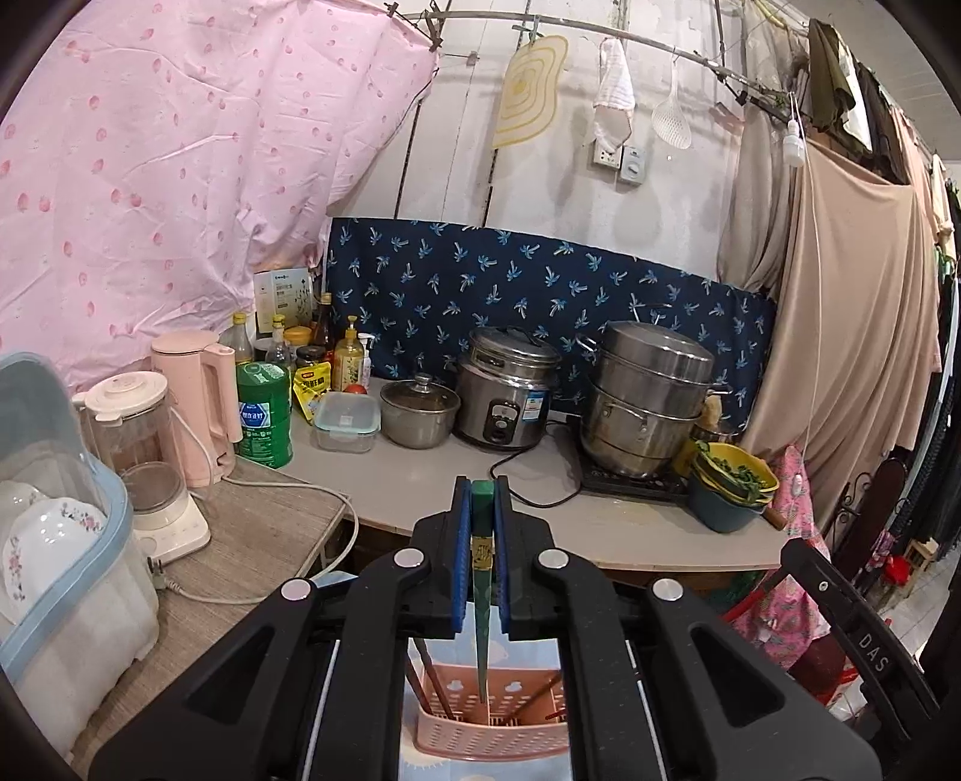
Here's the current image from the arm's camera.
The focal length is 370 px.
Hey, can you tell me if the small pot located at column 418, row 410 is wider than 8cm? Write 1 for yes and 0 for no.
1
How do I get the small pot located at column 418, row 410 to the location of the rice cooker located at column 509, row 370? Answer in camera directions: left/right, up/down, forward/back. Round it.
Right 20cm, up 9cm and forward 3cm.
